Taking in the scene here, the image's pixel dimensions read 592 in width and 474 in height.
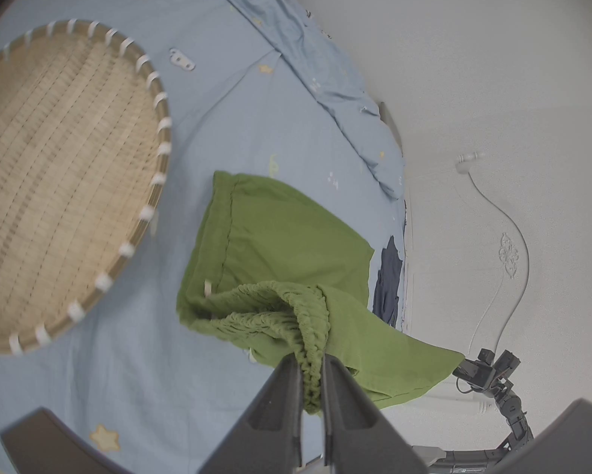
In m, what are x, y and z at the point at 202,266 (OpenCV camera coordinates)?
(-0.104, 0.031, 0.205)

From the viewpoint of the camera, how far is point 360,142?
24.65 inches

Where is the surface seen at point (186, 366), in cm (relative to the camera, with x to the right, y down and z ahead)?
(-13.0, 14.5, 18.0)

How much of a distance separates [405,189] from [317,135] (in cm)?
99.2

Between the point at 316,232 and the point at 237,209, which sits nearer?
the point at 237,209

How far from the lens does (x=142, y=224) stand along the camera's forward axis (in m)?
0.123

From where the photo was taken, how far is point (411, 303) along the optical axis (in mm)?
861

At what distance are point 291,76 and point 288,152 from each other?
0.244 m

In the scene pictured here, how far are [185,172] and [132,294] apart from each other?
150 mm

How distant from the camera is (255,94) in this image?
1.062 feet

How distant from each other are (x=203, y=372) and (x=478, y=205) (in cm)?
132.2

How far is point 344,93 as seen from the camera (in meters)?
0.530

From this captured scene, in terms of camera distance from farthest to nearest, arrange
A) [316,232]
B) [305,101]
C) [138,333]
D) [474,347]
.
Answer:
[474,347] > [305,101] > [316,232] > [138,333]

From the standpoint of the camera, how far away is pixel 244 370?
233mm

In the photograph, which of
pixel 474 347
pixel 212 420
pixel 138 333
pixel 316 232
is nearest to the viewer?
pixel 138 333

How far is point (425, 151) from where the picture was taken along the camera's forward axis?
1.245 meters

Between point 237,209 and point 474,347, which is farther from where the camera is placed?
point 474,347

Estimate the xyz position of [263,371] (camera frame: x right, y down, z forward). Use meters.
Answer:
(-0.052, 0.201, 0.253)

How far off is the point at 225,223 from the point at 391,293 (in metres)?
0.676

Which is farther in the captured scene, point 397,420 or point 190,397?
point 397,420

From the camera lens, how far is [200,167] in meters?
0.236

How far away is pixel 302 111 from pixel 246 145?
223mm

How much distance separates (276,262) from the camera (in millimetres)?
279
